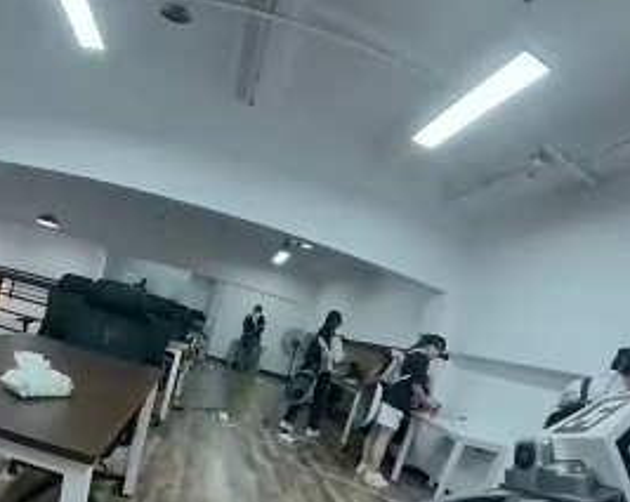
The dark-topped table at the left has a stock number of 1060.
### Estimate the camera's range to the spot at (x=102, y=152). A rough figure will do.
Maybe 11 feet.

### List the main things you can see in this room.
People, tables, office chairs, a tissue pack, a fan, ceiling lights

### What's the z-distance of the spot at (x=348, y=305) from the camera? A rough figure will do.
Depth: 19 feet.

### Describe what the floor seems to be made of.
The floor seems to be made of wood or wood-look planks.

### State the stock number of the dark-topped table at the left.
1060

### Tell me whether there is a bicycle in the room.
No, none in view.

### What's the distance to the spot at (x=277, y=479) from the camera position? A rough figure will do.
Around 8 feet.

